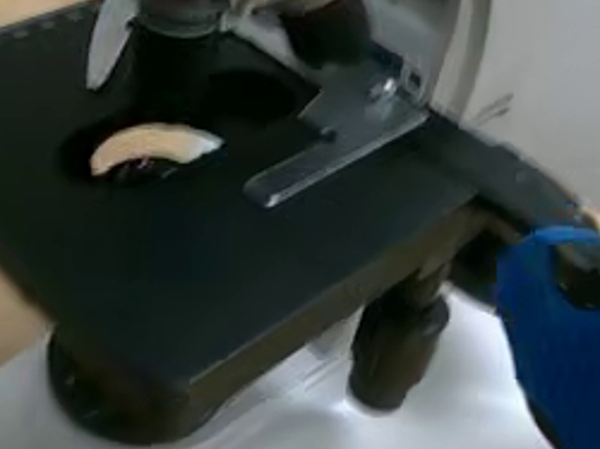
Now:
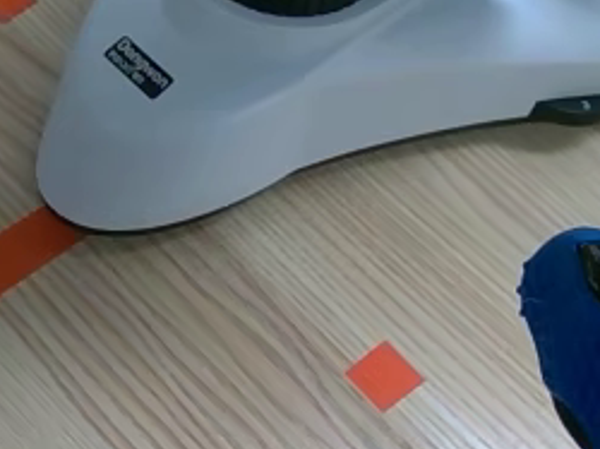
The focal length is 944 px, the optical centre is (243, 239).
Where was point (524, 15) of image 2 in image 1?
[363, 431]
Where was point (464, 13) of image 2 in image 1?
[305, 430]
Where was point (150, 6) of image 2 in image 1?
[7, 428]
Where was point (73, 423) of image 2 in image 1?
out of view
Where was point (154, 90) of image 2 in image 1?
out of view
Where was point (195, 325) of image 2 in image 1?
out of view
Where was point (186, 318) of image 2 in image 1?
out of view
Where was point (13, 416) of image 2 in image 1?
out of view
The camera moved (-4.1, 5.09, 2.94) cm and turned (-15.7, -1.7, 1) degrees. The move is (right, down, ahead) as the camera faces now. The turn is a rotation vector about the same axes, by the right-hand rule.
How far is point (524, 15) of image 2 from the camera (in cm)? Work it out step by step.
In image 1: (363, 431)
Lens distortion: small
Corrected for the turn = (363, 431) rotated by (15.7, 1.7, -1) degrees = (390, 168)
Parallax in y = 168 - 15 = 153 px
Pixels from centre = 168 - 239 = -71 px
Depth = (focal length × move down - pixels from centre × move ahead) / parallax = (944 × 5.09 - (-71) × 2.94) / 153 = (4804.96 - (-208.74)) / 153 = 5013.7 / 153 = 32.8 cm
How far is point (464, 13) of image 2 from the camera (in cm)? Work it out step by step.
In image 1: (305, 430)
Lens distortion: small
Corrected for the turn = (305, 430) rotated by (15.7, 1.7, -1) degrees = (333, 167)
Parallax in y = 167 - 13 = 154 px
Pixels from centre = 167 - 239 = -72 px
Depth = (focal length × move down - pixels from centre × move ahead) / parallax = (944 × 5.09 - (-72) × 2.94) / 154 = (4804.96 - (-211.68)) / 154 = 5016.64 / 154 = 32.6 cm
